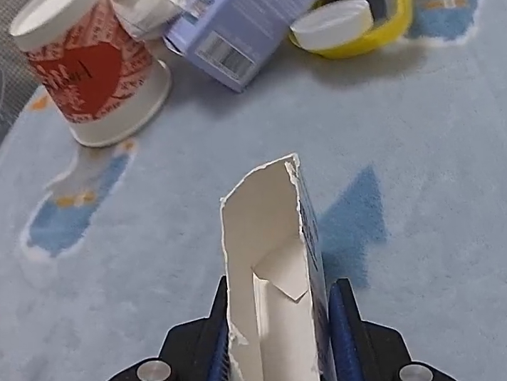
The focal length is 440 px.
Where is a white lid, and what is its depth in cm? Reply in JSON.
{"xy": [337, 23], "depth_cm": 19.2}
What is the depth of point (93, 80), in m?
0.204
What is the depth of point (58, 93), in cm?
20.7
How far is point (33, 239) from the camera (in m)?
0.209
